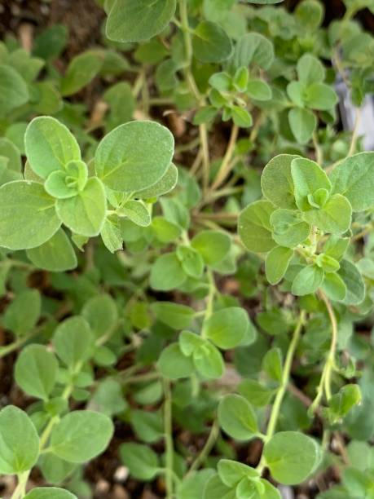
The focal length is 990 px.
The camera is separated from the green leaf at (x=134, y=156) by 221 mm.
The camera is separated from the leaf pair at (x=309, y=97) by 283 mm.
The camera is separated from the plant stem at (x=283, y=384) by 270 mm.
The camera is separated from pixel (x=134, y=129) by 220 mm.
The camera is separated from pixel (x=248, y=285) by 306 mm.
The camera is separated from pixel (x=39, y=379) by 277 mm.
